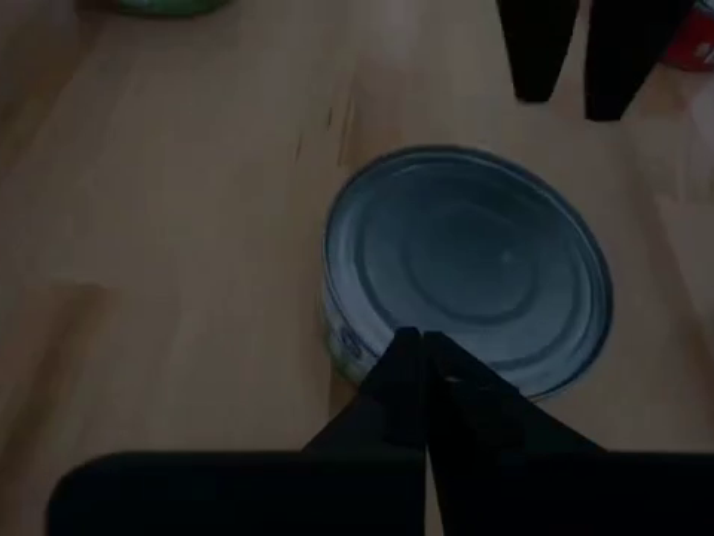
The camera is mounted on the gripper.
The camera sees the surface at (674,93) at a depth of twenty-six centimetres.
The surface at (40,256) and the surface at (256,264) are six centimetres apart.
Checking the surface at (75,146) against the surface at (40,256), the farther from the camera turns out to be the surface at (75,146).
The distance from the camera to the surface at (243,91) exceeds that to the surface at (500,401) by thirteen centimetres.
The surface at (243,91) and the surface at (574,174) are fifteen centimetres apart.
